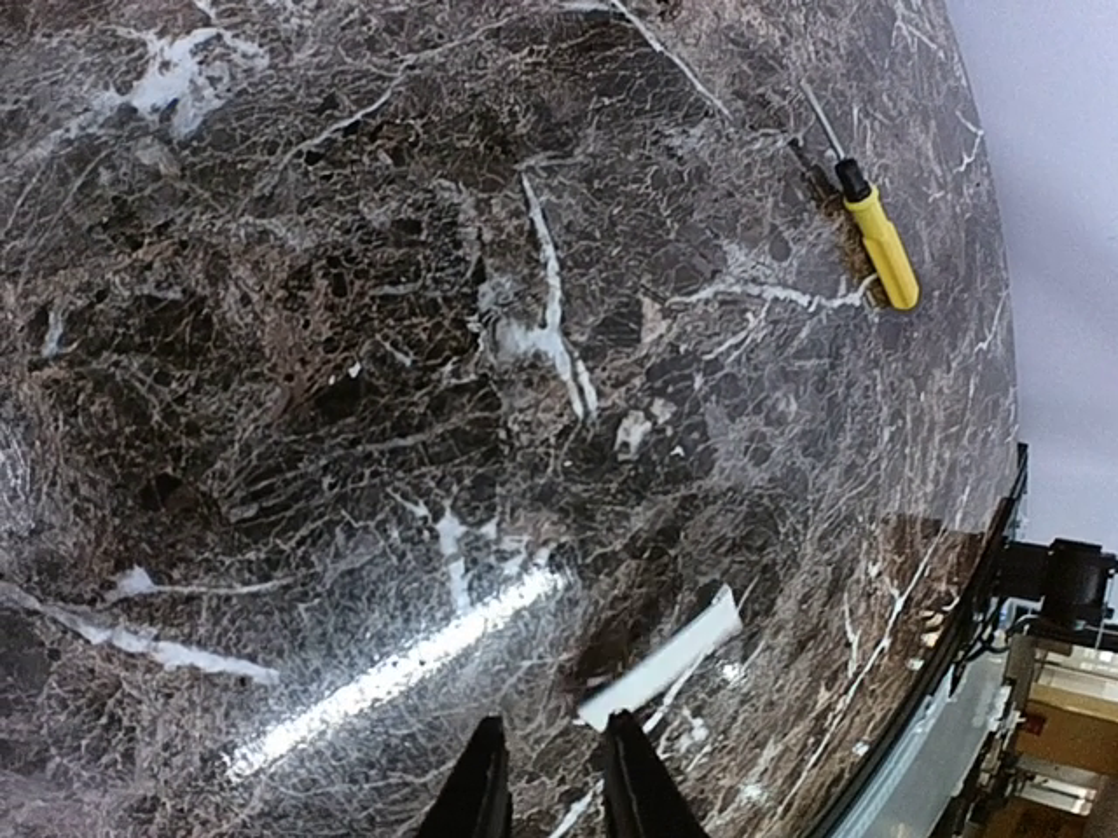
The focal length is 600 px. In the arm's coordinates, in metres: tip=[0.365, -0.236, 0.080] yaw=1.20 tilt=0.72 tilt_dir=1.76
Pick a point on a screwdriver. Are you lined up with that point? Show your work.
Screwdriver: pixel (860, 192)
Going straight down, the gripper lands at: (405, 623)
Error right in the picture ≈ 0.220 m
Error up in the picture ≈ 0.151 m
Picture right, in the arm's axes = (cos(yaw), sin(yaw)) = (cos(1.20), sin(1.20)) = (0.362, 0.932)
Picture up, in the arm's axes = (-sin(yaw), cos(yaw)) = (-0.932, 0.362)
Move = error right * picture right + error up * picture up = 0.220 * (0.362, 0.932) + 0.151 * (-0.932, 0.362) = (-0.061, 0.260) m
Goal = tip + move = (0.365, -0.236) + (-0.061, 0.260) = (0.304, 0.024) m
Length of the move = sqrt((-0.061)^2 + 0.260^2) = 0.267 m
Lined up (within 0.02 m)? 0.267 >= 0.02, so no
